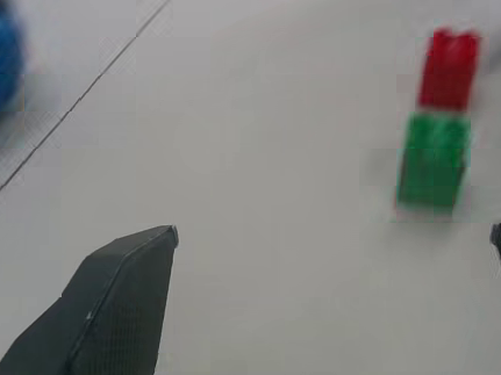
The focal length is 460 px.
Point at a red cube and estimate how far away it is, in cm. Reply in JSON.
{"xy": [451, 64], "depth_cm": 26.9}
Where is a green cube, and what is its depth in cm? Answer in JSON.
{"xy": [432, 164], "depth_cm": 22.4}
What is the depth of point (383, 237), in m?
0.226
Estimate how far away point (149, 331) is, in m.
0.080
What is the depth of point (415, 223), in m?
0.230
